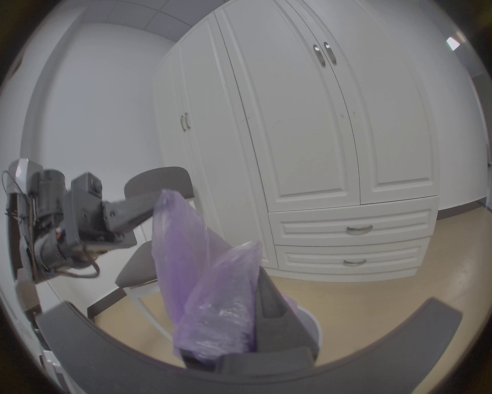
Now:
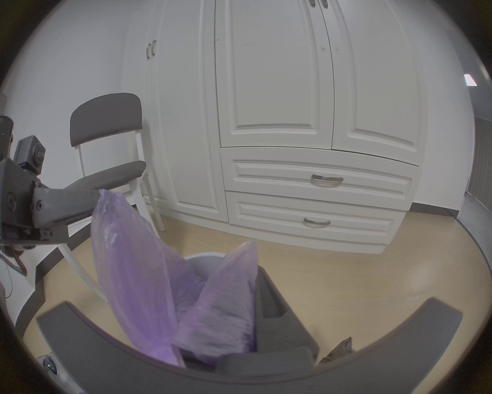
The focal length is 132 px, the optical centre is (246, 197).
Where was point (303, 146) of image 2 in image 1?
[337, 206]
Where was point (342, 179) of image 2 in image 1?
[372, 227]
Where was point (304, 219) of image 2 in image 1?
[344, 261]
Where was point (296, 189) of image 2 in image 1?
[335, 239]
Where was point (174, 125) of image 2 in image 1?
[223, 193]
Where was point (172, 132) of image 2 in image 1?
[222, 199]
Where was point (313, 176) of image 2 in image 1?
[347, 228]
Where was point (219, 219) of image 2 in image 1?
[269, 266]
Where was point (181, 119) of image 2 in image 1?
[229, 189]
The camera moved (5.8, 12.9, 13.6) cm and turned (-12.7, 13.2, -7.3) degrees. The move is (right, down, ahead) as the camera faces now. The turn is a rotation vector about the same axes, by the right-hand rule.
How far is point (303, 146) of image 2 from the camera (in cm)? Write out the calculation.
Match in image 1: (337, 206)
Lens distortion: too large to triangulate
Depth ≈ 40.0 cm
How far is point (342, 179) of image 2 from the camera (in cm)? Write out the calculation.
Match in image 1: (372, 227)
Lens distortion: too large to triangulate
Depth ≈ 38.1 cm
